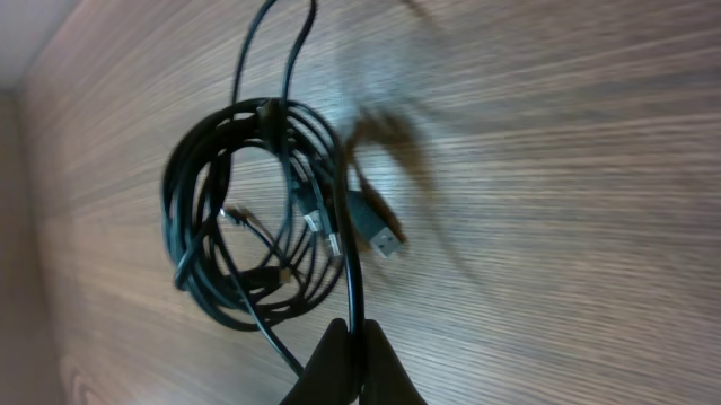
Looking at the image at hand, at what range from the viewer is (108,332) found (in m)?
0.536

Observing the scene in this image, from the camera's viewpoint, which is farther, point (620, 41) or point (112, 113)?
point (112, 113)

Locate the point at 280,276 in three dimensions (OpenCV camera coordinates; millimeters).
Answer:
(-41, 38, 187)

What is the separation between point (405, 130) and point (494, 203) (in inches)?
2.26

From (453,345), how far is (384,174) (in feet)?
0.312

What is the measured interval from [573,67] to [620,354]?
112 millimetres

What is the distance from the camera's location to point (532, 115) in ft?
0.493

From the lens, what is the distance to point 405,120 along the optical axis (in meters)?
0.187

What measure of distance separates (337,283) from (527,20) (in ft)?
0.546

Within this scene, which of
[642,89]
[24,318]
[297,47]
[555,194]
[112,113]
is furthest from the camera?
[24,318]

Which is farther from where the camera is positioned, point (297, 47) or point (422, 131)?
point (297, 47)

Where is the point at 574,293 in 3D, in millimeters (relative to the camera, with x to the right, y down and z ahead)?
(87, 37, 148)

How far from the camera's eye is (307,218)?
0.207 metres

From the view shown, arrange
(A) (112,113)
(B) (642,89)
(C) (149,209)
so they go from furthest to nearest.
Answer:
(A) (112,113) → (C) (149,209) → (B) (642,89)

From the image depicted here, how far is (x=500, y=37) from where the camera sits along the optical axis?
6.07 inches

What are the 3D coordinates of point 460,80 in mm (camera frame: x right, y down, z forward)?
(46, -55, 166)

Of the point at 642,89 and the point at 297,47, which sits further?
the point at 297,47

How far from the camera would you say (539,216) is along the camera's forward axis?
0.502 feet

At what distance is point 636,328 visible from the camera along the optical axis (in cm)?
13.7

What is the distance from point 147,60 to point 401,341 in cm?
35.3

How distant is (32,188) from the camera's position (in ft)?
2.437

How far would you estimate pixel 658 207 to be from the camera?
0.129 metres

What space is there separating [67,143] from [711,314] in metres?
0.727
